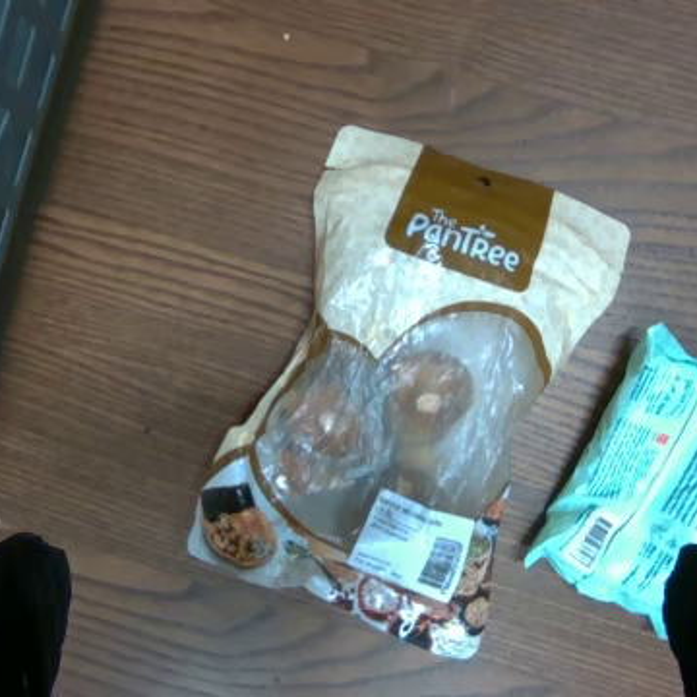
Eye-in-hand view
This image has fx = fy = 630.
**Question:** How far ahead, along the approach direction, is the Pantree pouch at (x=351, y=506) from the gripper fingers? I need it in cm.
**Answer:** The forward distance from the fingertips along the approach axis to the Pantree pouch at (x=351, y=506) is 15.0 cm.

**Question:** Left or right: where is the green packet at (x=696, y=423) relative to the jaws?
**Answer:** Measured against the claw, the green packet at (x=696, y=423) lies right.

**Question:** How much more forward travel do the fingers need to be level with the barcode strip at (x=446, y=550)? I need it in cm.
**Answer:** Looking down the gripper's axis, the fingertips are behind the barcode strip at (x=446, y=550) by 13.8 cm.

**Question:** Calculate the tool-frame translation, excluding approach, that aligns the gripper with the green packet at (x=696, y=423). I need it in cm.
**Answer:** In the gripper's own frame, pointing the fingers straight at the green packet at (x=696, y=423) calls for a shift of 15.2 cm to the right and 8.2 cm down.

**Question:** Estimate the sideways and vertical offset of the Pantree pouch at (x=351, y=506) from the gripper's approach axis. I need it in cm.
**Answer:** The sideways and vertical offset from the gripper's axis to the Pantree pouch at (x=351, y=506) is 0.4 cm to the left and 11.3 cm down.

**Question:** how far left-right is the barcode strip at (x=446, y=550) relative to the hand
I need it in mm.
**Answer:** The side offset from the fingertips to the barcode strip at (x=446, y=550) works out to 38 mm to the right.

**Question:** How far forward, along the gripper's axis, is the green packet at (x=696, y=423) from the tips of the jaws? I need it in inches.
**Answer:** Along the gripper's pointing direction, the green packet at (x=696, y=423) lies ahead of the fingertips by 6.7 in.

